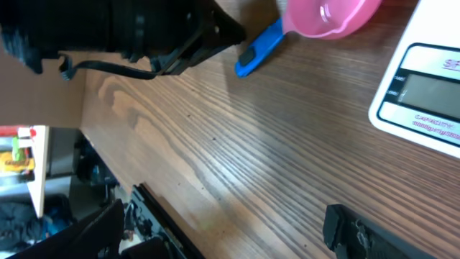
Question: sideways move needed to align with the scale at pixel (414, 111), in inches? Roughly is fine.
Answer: 5in to the right

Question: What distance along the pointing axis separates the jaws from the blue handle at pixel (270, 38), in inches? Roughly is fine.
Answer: 7in

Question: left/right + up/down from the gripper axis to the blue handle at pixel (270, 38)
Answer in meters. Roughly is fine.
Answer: 0.04m to the right; 0.06m up

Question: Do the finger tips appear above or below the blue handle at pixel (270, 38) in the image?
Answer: below

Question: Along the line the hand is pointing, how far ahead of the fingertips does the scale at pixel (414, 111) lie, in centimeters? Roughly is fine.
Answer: 8cm

